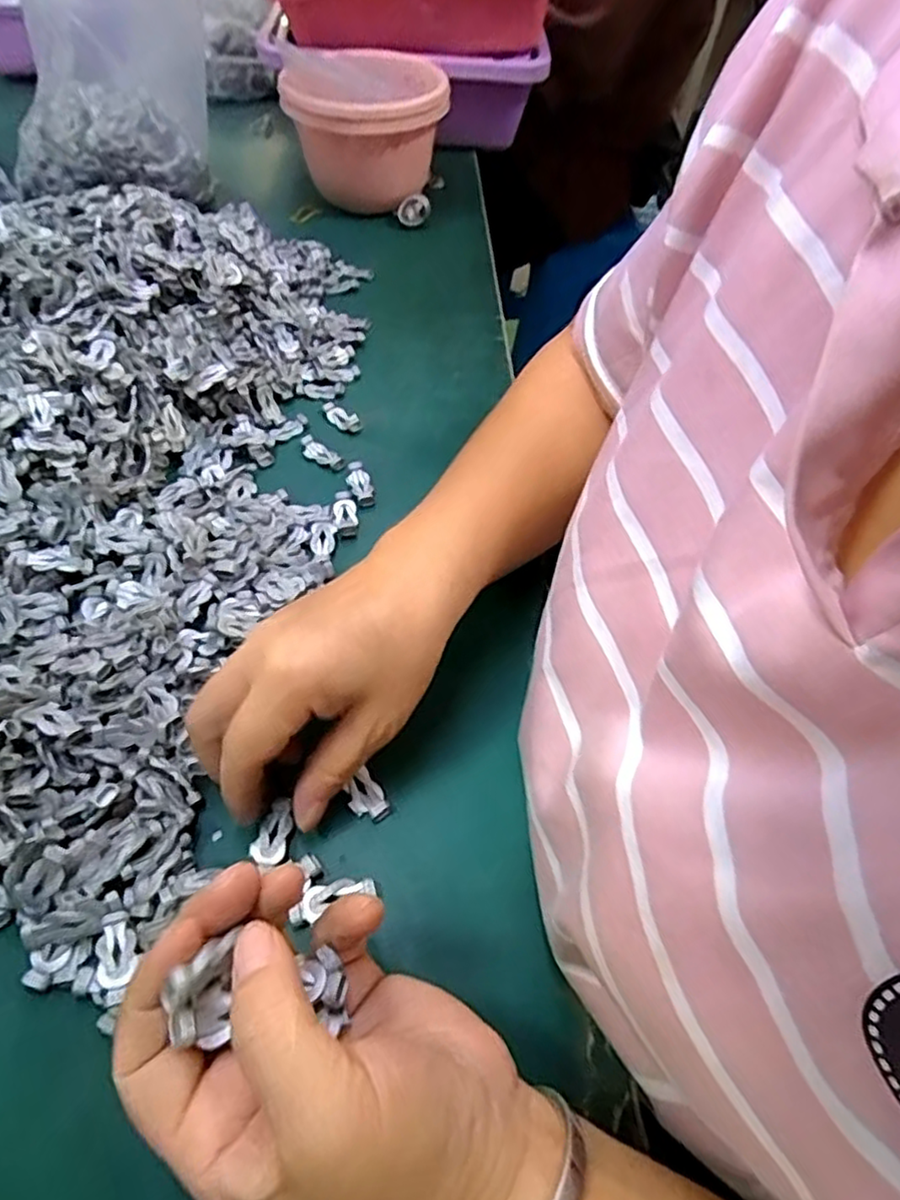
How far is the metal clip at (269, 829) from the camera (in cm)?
28.7
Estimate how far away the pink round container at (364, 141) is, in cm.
61.4
